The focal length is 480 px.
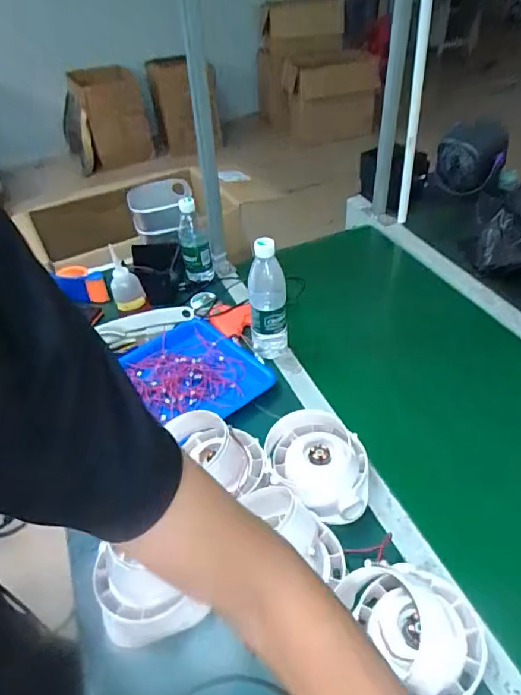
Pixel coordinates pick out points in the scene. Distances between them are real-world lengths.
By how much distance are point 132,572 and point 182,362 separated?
0.41 meters

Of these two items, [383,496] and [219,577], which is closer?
[219,577]

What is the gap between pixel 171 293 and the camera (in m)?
1.06

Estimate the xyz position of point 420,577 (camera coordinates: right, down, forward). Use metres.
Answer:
(0.181, 0.261, 0.529)

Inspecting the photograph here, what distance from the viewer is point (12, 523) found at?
1.643 feet

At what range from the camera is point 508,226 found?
929 millimetres

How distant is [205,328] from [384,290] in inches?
17.60

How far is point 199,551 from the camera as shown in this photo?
10.42 inches

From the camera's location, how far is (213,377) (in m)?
0.84

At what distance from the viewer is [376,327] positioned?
1.13 meters

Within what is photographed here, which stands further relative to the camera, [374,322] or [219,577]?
[374,322]

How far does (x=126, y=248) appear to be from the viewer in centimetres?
117.3

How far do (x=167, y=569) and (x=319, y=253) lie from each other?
1.00 m

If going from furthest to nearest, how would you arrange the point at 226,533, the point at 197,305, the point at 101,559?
the point at 197,305
the point at 101,559
the point at 226,533

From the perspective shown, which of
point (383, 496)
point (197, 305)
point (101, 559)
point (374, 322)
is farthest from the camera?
point (374, 322)

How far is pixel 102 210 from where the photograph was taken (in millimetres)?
1291

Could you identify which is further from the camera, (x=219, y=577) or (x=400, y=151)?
(x=400, y=151)

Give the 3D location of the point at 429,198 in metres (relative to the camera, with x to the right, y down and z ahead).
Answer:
(0.446, -0.394, 1.260)

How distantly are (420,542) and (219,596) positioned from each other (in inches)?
16.65

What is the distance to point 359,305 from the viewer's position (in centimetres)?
115.0

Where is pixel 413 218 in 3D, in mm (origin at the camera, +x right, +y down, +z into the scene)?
(422, -355, 1311)

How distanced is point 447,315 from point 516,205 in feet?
0.78

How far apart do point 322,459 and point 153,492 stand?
0.45 metres
